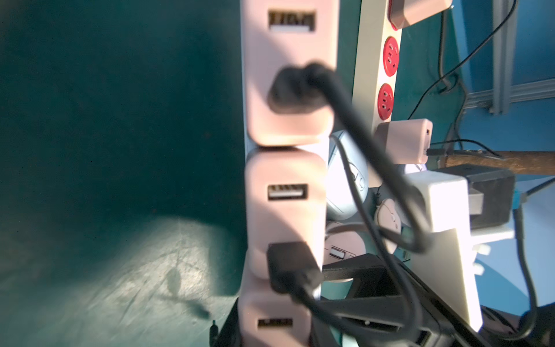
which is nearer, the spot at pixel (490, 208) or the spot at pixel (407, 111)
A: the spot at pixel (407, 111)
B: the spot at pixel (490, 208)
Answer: B
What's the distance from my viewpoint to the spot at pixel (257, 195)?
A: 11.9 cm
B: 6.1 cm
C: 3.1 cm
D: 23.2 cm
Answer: B
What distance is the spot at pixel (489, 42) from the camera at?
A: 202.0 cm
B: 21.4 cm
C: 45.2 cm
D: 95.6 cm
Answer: C
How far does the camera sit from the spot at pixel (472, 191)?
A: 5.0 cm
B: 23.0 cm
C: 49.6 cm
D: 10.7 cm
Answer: D
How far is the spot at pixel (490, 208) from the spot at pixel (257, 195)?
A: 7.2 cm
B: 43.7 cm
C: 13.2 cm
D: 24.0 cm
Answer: C
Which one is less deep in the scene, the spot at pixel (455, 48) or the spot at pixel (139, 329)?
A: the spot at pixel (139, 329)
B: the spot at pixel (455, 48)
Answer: A
